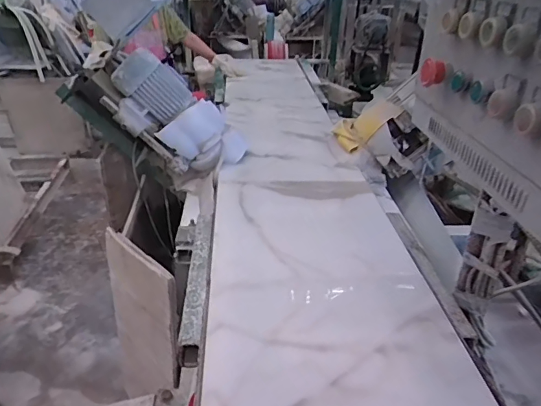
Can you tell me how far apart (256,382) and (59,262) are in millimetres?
1755

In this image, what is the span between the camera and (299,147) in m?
1.453

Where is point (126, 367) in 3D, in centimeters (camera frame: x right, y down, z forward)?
(-47.6, 54.3, 143.3)

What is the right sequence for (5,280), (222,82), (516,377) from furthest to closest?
(222,82)
(5,280)
(516,377)

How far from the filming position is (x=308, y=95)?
2.188 meters

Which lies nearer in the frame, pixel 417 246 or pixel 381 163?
pixel 417 246

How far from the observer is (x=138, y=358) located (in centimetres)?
129.5

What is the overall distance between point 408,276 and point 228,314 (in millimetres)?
397

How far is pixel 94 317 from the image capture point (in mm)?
1786

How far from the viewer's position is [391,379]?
0.731 m

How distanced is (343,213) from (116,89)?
0.782 meters

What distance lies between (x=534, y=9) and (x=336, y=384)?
57.2cm

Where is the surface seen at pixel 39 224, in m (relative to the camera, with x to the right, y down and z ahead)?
(-1.265, 0.115, 2.362)

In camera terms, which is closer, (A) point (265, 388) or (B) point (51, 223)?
(A) point (265, 388)

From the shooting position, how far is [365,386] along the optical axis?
714mm

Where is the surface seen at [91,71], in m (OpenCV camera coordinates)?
(-0.559, -0.410, 1.347)

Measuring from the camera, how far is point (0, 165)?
6.579ft

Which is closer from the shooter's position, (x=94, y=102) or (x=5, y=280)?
(x=94, y=102)

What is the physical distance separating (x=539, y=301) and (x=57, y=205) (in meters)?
2.501

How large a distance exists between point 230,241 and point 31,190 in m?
1.862

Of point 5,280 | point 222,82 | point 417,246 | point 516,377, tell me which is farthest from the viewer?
point 222,82

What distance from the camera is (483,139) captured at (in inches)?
20.21

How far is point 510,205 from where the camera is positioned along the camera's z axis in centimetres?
46.0
